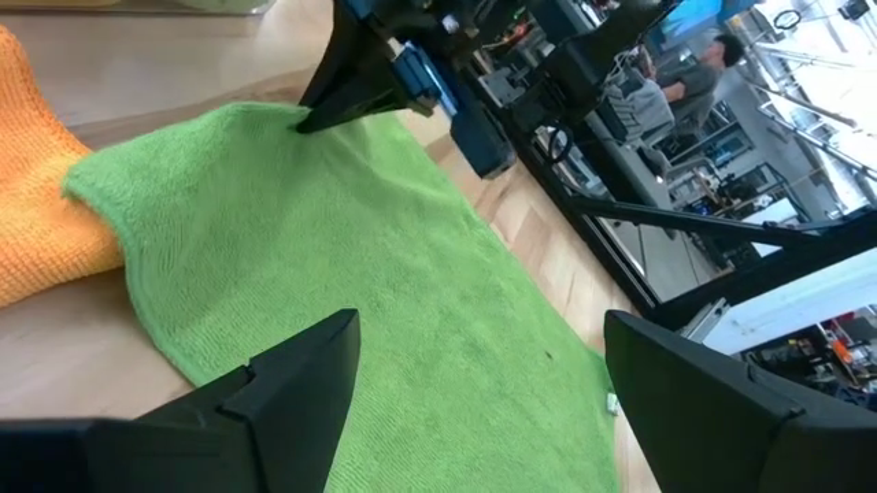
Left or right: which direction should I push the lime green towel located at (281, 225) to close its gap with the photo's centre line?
right

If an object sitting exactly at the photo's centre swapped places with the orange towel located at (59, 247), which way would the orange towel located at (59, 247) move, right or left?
right

